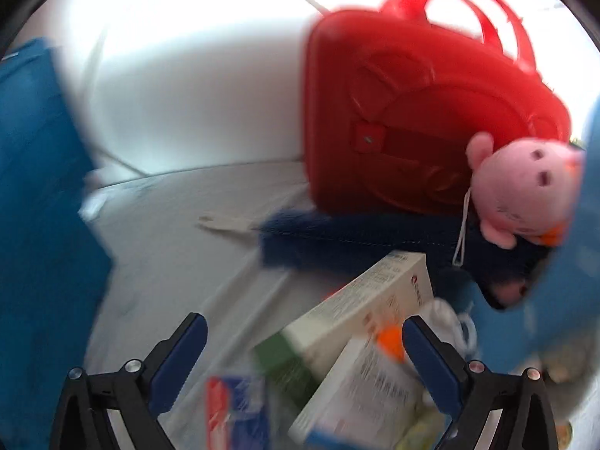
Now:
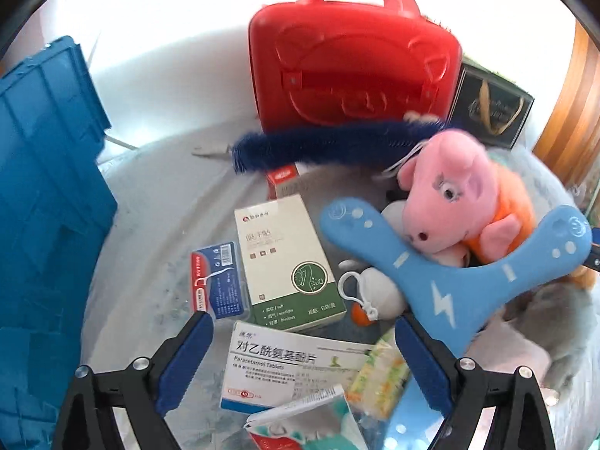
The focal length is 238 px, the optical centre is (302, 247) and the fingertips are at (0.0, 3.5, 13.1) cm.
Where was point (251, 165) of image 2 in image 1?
[285, 257]
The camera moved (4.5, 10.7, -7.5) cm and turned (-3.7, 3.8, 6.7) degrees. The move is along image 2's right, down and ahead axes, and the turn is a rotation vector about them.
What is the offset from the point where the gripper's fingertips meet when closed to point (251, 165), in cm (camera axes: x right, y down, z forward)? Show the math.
In image 1: (285, 257)
Lens distortion: small
Without the rotation = (285, 257) rotated by (3.7, -3.8, -6.7) degrees = (269, 245)
Parallax in y = 245 - 165 = 80 px
Pixels from centre = 245 - 247 = -2 px
Depth = (focal length × move down - pixels from centre × move ahead) / parallax = (238 × 10.7 - (-2) × (-7.5)) / 80 = (2546.6 - 15) / 80 = 2531.6 / 80 = 31.6 cm
Right of the camera ≈ -7.1 cm
Down from the camera ≈ -11.5 cm
Offset = (right, down, depth) - fingertips = (-7.1, -11.5, 31.6) - (0.0, 3.5, 13.1) = (-7.1, -15.0, 18.5) cm
Between the fingers? no
